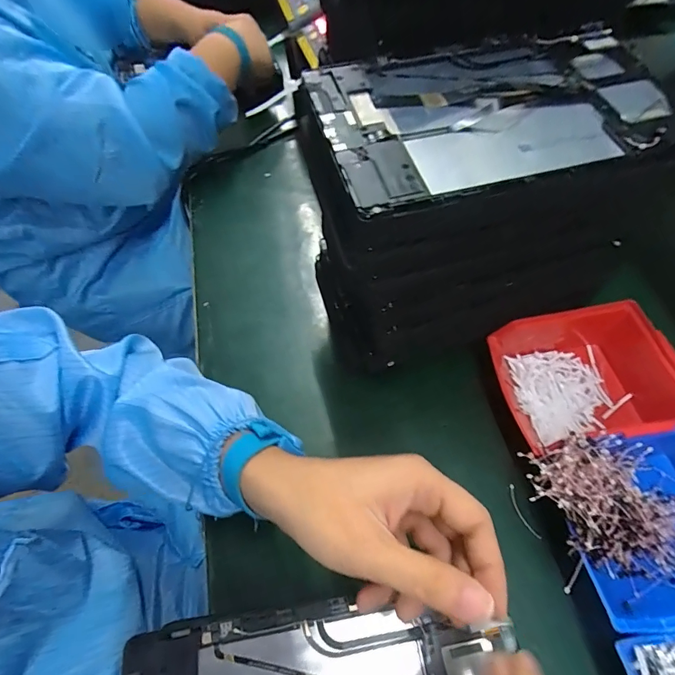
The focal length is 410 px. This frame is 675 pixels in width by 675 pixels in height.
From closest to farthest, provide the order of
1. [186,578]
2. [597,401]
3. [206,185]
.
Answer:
[597,401] → [186,578] → [206,185]

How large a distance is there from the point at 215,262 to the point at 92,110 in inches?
7.94

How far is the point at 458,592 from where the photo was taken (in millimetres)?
186

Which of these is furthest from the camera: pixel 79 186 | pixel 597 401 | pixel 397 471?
pixel 79 186

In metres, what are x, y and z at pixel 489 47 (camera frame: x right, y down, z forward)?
(0.112, -0.212, 0.316)

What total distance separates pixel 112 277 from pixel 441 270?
1.945 ft

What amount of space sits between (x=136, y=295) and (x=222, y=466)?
54.5 centimetres

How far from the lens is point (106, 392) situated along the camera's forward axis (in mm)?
305

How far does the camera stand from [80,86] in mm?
477

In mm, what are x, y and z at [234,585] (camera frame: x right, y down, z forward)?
(-83, 199, 320)

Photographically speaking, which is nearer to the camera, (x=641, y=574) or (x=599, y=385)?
(x=641, y=574)

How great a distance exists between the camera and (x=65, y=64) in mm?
476

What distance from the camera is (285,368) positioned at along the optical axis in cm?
42.0

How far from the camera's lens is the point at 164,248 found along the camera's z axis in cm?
67.3

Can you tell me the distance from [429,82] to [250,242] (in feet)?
0.95

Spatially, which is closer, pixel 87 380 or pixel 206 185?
pixel 87 380

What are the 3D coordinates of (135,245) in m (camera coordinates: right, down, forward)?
(-0.323, -0.145, 0.668)

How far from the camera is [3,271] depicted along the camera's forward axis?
653 mm

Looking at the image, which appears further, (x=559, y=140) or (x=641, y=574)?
(x=641, y=574)

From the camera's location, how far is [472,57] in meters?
0.31

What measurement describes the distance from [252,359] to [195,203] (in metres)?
0.27

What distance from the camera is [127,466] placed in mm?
278

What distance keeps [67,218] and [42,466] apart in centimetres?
46.1
